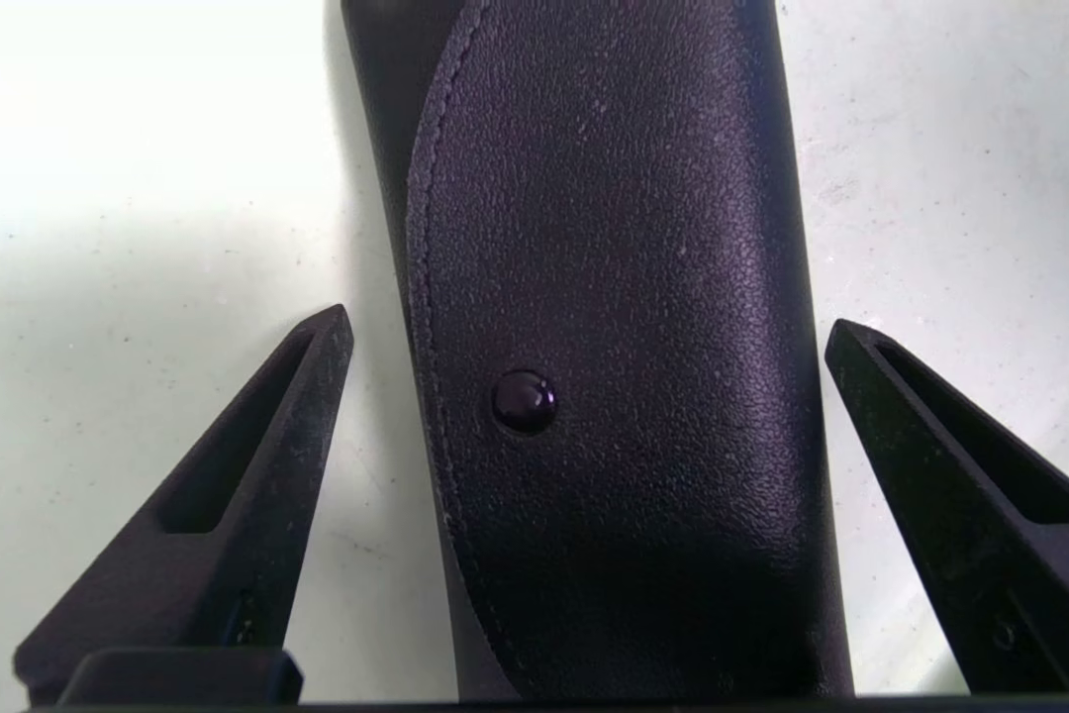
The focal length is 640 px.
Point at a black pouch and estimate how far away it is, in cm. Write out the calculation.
Location: (624, 248)
Endpoints: (415, 367), (813, 322)
Apparent span = sqrt((813 - 415)**2 + (367 - 322)**2) = 401 px
True span ~ 5.6 cm
Depth = focal length * true span / apparent span = 640 * 5.6 / 401 = 8.9 cm
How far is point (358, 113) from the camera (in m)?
0.117
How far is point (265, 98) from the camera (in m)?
0.115
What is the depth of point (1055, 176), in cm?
12.9
